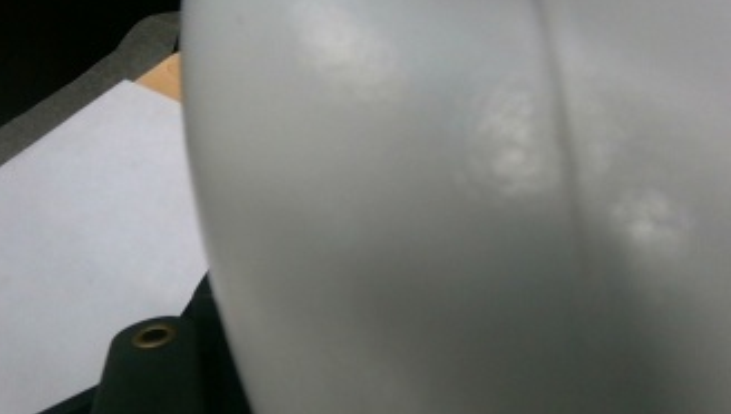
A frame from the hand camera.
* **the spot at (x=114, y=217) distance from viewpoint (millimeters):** 327
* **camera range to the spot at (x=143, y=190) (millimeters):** 342
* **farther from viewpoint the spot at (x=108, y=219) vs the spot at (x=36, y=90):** spot at (x=36, y=90)
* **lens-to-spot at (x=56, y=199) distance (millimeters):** 336
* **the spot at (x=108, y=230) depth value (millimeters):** 320
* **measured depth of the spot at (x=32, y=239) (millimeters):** 315
